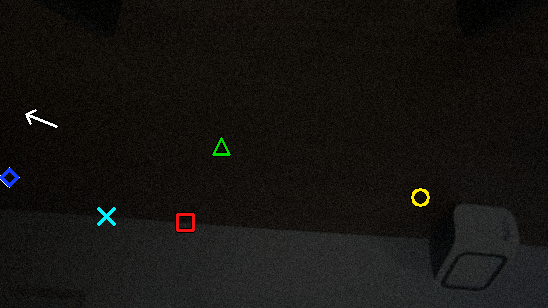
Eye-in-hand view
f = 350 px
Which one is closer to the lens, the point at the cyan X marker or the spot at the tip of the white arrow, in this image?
The spot at the tip of the white arrow

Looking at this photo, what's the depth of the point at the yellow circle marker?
48.4 cm

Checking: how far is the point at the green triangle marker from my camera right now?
42.7 cm

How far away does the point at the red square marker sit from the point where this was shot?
63.0 cm

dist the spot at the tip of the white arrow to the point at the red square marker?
30.2 cm

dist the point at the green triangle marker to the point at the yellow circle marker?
28.5 cm

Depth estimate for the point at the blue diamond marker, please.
55.3 cm

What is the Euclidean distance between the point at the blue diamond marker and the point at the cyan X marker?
15.9 cm

